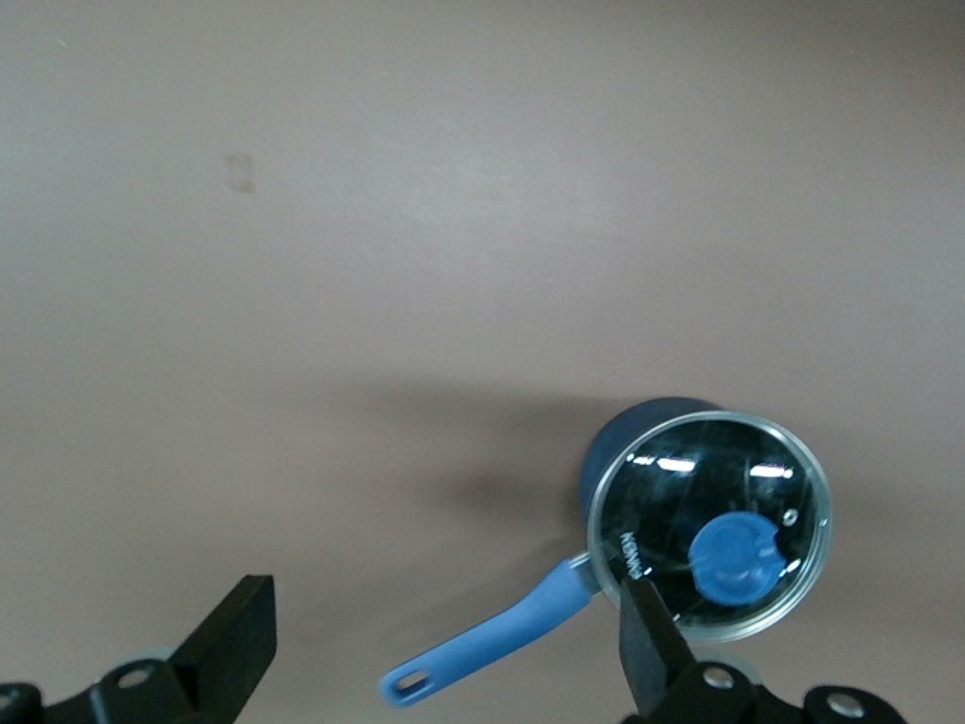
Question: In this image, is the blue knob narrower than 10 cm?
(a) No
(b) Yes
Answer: (b) Yes

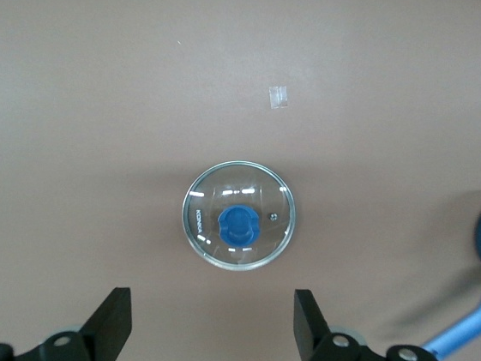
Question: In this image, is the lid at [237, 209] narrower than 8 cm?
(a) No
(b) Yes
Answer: (a) No

